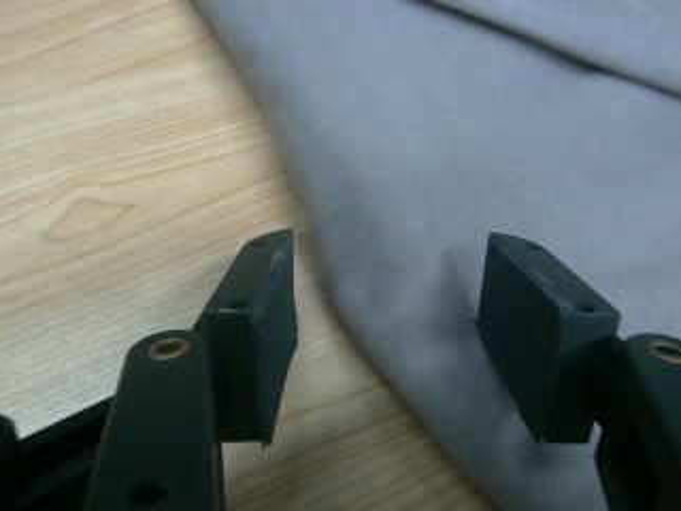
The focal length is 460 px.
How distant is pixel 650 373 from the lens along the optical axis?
0.061m

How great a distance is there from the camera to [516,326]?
0.081m

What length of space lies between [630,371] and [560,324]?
0.011 m

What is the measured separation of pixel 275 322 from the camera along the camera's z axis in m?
0.077

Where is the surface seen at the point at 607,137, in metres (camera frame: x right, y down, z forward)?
(0.080, -0.035, 0.136)

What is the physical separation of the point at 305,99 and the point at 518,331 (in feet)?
0.275

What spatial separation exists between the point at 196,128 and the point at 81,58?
0.047 metres

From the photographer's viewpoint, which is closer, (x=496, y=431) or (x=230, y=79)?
(x=496, y=431)

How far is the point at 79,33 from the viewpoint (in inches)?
5.91

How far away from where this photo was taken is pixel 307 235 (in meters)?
0.109

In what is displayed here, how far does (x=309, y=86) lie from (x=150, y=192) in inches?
2.07

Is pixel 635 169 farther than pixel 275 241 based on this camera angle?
Yes

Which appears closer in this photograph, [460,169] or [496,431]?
[496,431]

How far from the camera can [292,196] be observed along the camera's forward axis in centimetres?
12.3

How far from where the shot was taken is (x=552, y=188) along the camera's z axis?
12.0cm

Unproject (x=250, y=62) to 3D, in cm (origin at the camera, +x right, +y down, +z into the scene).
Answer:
(-2.8, -6.0, 14.3)

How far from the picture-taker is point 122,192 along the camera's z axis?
0.122m

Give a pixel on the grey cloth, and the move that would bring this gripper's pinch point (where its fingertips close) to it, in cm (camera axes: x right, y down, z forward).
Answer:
(556, 150), offset (5.0, -3.8, 1.7)
